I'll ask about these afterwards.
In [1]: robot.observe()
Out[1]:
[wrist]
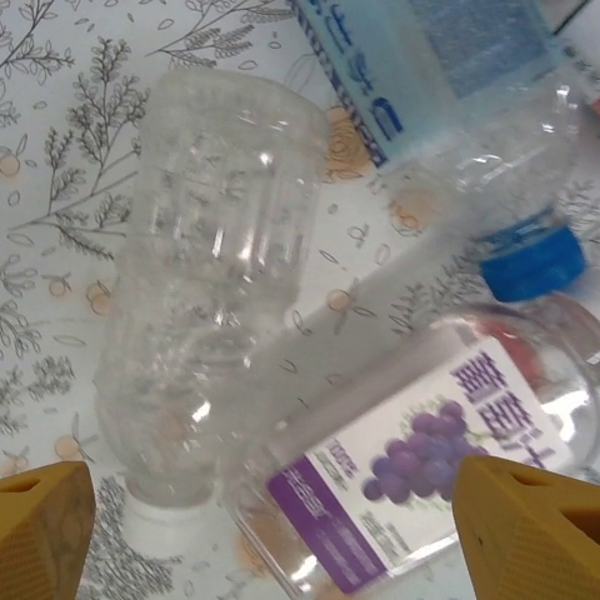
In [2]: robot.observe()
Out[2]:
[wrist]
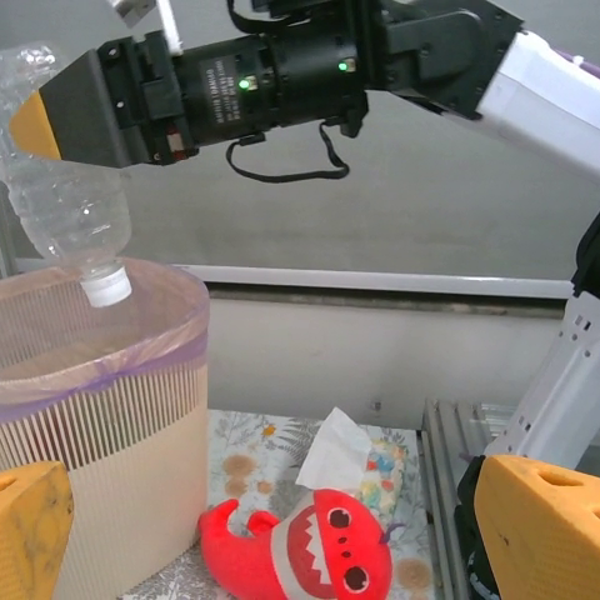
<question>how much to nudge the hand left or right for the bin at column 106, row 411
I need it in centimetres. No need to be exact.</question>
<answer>left: 14 centimetres</answer>
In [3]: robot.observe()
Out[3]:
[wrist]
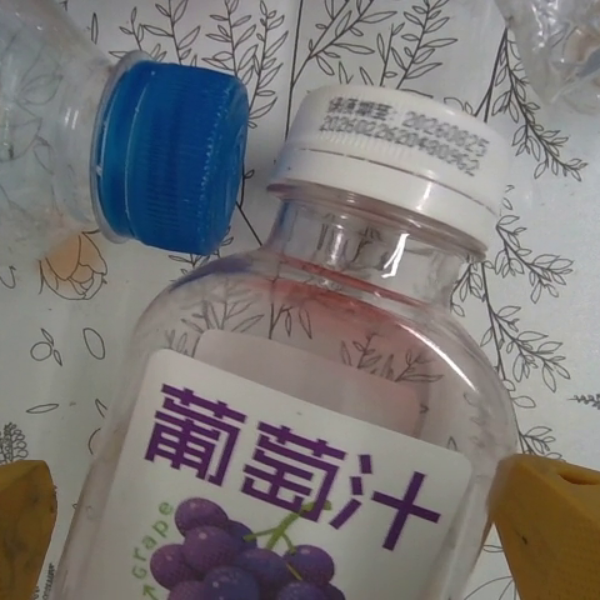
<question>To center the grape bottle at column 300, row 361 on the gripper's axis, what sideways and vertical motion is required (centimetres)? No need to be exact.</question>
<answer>right: 0 centimetres, then up: 3 centimetres</answer>
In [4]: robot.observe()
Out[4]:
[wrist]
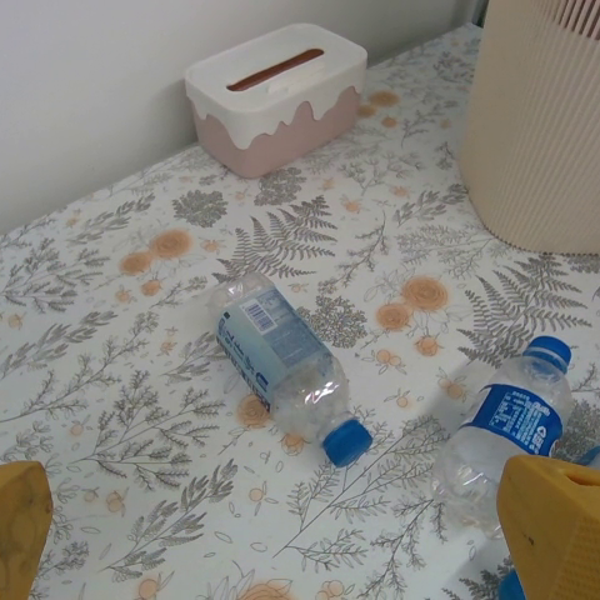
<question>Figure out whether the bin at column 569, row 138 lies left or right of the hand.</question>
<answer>right</answer>
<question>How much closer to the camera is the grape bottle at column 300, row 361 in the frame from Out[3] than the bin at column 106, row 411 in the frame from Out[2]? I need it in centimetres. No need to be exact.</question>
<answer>35 centimetres</answer>
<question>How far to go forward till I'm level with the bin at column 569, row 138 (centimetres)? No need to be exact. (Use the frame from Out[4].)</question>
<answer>33 centimetres</answer>
